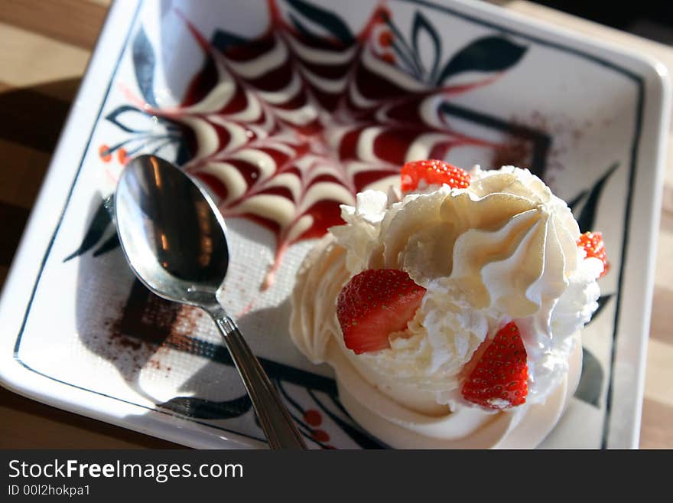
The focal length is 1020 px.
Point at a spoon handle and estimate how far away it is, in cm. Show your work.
Location: (260, 389)
Endpoints: (219, 314), (290, 447)
Size in pixels = sqrt((290 - 219)**2 + (447 - 314)**2) = 151 px
Real size ~ 4.2 cm
Distance = focal length * real size / size in pixels = 1020 * 4.2 / 151 = 28.4 cm
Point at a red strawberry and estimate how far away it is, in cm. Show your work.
Location: (376, 308)
Endpoints: (343, 341), (408, 275)
Size in pixels = sqrt((408 - 343)**2 + (341 - 275)**2) = 93 px
Real size ~ 2.5 cm
Distance = focal length * real size / size in pixels = 1020 * 2.5 / 93 = 27.4 cm
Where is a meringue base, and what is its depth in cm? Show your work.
Location: (450, 424)
Endpoints: (343, 403), (558, 417)
Size in pixels = sqrt((558 - 343)**2 + (417 - 403)**2) = 215 px
Real size ~ 6.4 cm
Distance = focal length * real size / size in pixels = 1020 * 6.4 / 215 = 30.4 cm
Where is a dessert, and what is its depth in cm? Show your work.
Location: (451, 308)
Endpoints: (297, 347), (605, 266)
Size in pixels = sqrt((605 - 297)**2 + (347 - 266)**2) = 318 px
Real size ~ 8.7 cm
Distance = focal length * real size / size in pixels = 1020 * 8.7 / 318 = 27.9 cm
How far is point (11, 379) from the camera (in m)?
0.28
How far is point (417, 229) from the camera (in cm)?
27.4
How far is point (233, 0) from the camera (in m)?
0.34
